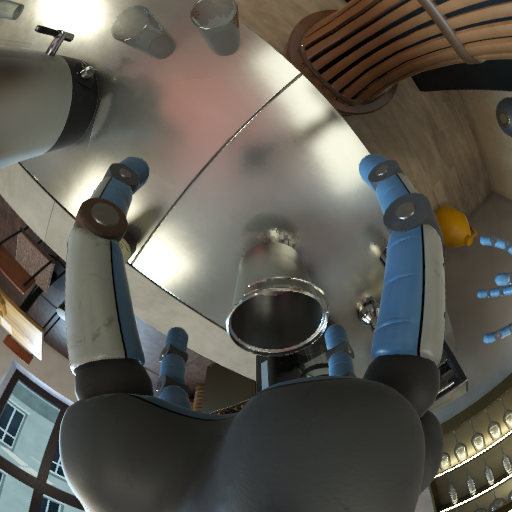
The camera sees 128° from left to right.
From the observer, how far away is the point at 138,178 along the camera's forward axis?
110 millimetres

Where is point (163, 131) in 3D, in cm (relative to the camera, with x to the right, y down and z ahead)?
(-18.8, -25.2, 39.3)

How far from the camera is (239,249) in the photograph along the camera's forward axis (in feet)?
1.760

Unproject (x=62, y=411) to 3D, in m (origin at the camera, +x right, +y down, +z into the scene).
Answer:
(-3.246, 2.608, 2.223)

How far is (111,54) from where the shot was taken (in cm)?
28.4

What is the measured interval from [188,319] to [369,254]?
54.8 centimetres

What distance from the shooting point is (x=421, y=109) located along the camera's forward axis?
1.038 metres

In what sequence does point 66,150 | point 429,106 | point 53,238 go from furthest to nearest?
1. point 429,106
2. point 53,238
3. point 66,150

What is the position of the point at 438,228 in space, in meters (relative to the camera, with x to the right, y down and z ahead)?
(0.071, -0.011, 0.069)

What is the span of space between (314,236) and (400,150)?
125.9cm

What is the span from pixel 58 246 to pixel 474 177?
2.644 meters

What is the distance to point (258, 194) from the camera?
46.9 cm

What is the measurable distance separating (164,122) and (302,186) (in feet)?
1.039

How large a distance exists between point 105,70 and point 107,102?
8.1cm

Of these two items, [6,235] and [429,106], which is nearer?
[429,106]

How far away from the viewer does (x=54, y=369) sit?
229.2cm

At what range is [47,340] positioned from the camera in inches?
93.60

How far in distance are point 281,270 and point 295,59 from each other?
98.8 centimetres

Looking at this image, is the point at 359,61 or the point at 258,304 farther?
the point at 359,61

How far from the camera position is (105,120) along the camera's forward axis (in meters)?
0.365

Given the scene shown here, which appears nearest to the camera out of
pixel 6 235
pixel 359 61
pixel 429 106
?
pixel 359 61

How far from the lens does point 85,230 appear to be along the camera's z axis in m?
0.065
